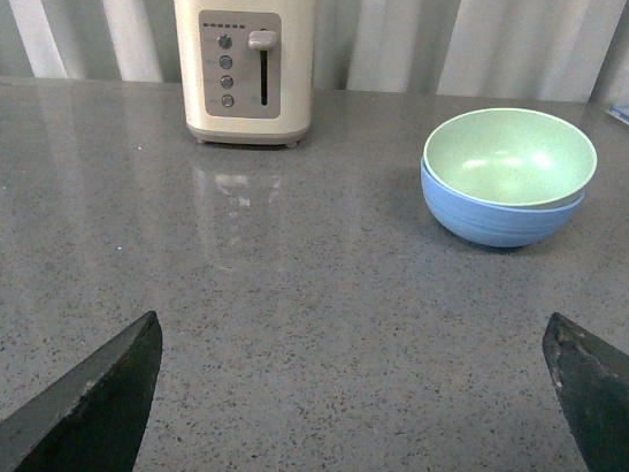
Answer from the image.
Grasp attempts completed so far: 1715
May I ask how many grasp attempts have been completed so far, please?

1715 grasp attempts

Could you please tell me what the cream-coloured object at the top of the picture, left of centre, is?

It is a toaster.

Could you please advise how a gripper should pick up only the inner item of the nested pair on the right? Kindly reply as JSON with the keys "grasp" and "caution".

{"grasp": "Pinch the raised rim of the inner bowl from above and lift it straight up slowly.", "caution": "Grip only the inner bowl's wall so that the outer bowl stays on the surface."}

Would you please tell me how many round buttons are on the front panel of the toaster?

There are four round buttons on the toaster's front panel.

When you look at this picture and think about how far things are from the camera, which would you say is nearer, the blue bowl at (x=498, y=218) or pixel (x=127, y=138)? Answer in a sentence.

Of the blue bowl at (x=498, y=218) and pixel (x=127, y=138), the lower depth value goes to the blue bowl at (x=498, y=218).

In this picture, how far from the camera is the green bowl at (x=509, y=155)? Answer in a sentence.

The range from the camera to the green bowl at (x=509, y=155) is 0.438 m.

